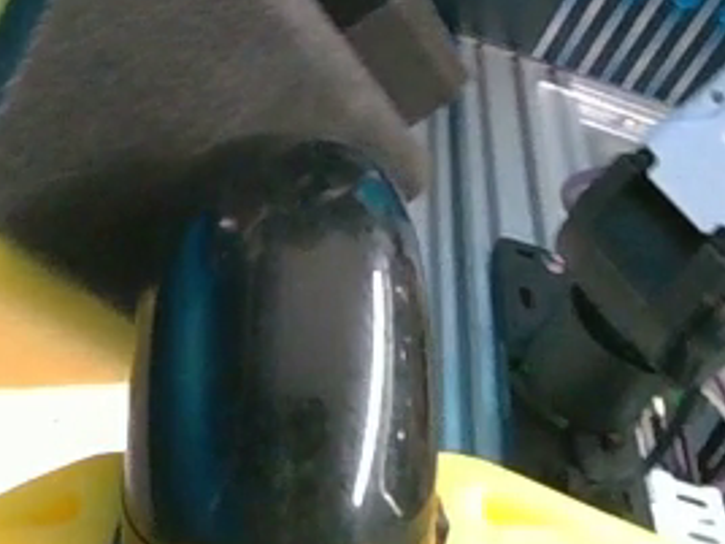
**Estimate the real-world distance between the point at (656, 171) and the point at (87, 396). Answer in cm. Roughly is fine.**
25

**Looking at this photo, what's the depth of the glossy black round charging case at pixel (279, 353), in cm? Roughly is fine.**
6

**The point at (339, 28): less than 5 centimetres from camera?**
No

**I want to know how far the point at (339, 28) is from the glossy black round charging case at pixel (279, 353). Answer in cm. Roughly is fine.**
5

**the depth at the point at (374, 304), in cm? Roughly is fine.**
7

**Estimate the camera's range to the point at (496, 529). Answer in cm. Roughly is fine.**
8

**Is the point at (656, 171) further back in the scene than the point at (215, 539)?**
Yes

